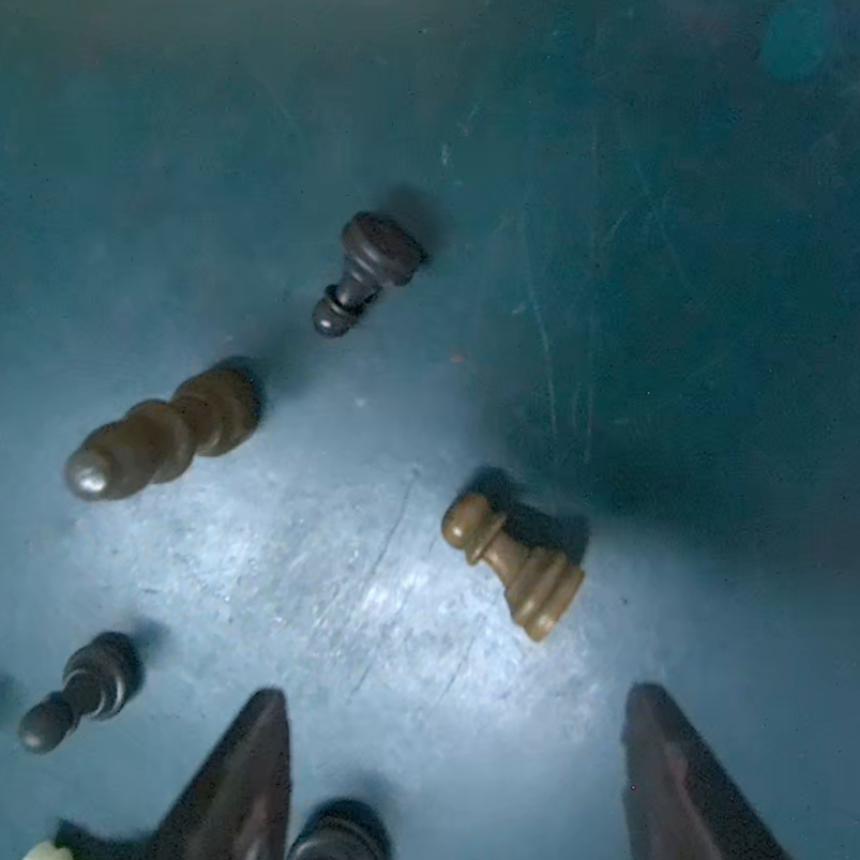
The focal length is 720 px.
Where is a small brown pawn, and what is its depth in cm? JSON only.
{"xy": [539, 576], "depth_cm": 13.6}
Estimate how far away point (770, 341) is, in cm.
13.6
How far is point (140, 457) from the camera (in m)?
0.12
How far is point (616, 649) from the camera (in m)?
0.15
